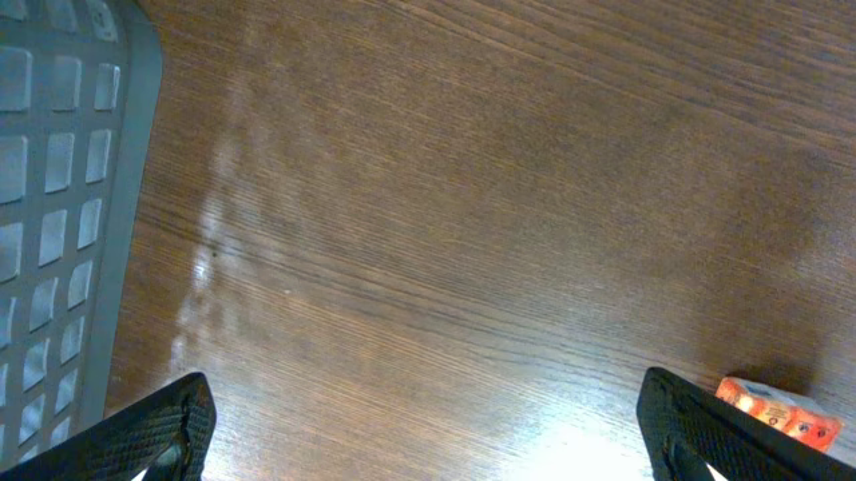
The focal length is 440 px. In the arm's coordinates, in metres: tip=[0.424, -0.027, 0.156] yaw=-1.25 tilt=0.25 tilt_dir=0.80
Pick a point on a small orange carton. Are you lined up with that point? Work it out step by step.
Small orange carton: at (789, 412)
Where the gripper would land: (461, 234)
Error right in the picture: about 0.180 m
Error up in the picture: about -0.087 m
Picture right, in the arm's axes = (cos(yaw), sin(yaw)) = (cos(-1.25), sin(-1.25)) = (0.315, -0.949)
Picture up, in the arm's axes = (-sin(yaw), cos(yaw)) = (0.949, 0.315)
Move = error right * picture right + error up * picture up = 0.180 * (0.315, -0.949) + (-0.087) * (0.949, 0.315) = (-0.026, -0.198) m
New position = tip + move = (0.424, -0.027) + (-0.026, -0.198) = (0.398, -0.225) m
Length of the move = sqrt((-0.026)^2 + (-0.198)^2) = 0.200 m
Lined up (within 0.02 m)? 0.200 >= 0.02, so no
